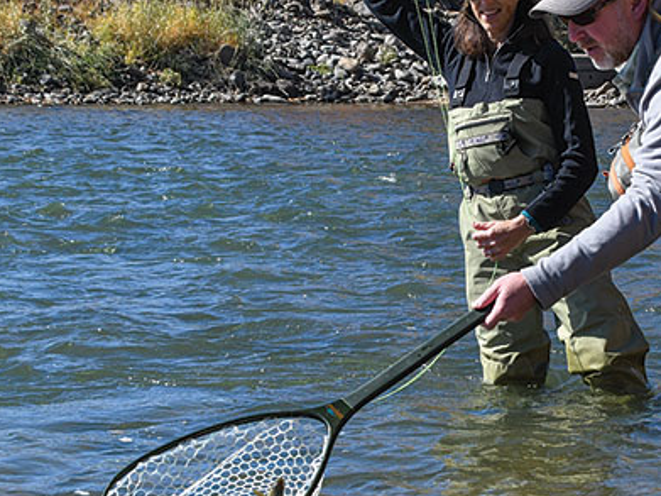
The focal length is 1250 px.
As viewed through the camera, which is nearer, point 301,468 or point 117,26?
point 301,468

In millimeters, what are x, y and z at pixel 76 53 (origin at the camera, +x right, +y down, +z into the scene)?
(-4948, -3814, 25024)

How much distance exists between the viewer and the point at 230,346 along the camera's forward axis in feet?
24.0

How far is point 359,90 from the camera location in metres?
26.0

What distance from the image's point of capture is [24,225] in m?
11.3

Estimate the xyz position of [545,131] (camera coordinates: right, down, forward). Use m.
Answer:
(0.92, -0.50, 5.31)

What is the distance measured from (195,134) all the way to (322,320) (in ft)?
36.7

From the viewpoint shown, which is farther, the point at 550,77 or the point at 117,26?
the point at 117,26

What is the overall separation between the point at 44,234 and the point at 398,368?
25.3 feet

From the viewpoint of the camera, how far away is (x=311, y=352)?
7.14 meters

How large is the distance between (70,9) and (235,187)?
47.6ft

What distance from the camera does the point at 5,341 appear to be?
24.1 ft

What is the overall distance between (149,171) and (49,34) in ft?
37.5

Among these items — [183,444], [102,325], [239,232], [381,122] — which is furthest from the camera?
[381,122]

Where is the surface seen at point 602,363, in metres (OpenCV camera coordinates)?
(1.22, 0.52, 5.56)

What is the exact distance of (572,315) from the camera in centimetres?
554

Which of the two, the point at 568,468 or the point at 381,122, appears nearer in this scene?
the point at 568,468

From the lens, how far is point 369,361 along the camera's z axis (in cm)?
692

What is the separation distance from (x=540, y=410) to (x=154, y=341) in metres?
2.60

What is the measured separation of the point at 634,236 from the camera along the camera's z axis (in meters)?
3.41

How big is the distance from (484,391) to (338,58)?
2213 centimetres

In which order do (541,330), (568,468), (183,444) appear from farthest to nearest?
(541,330) → (568,468) → (183,444)

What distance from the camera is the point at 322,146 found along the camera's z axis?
697 inches
